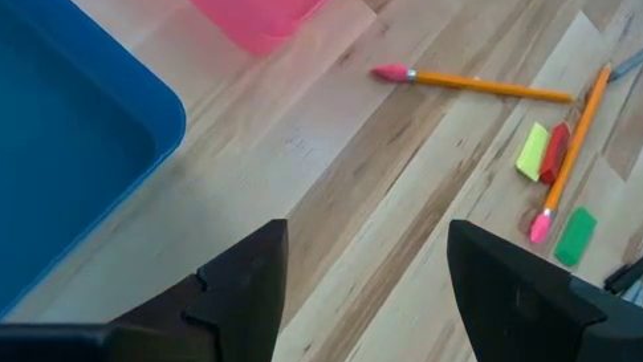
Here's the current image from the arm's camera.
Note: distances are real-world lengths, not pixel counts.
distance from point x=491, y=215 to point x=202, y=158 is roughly 0.22 m
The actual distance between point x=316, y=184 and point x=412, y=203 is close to 0.07 m.
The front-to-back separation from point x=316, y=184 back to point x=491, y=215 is 0.04 m.
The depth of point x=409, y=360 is 0.29 m.
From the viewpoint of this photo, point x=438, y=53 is 0.33 m away.
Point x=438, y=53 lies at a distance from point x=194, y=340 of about 0.32 m.
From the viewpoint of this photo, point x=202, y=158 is 0.26 m away.
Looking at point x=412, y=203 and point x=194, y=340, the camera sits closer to point x=194, y=340.
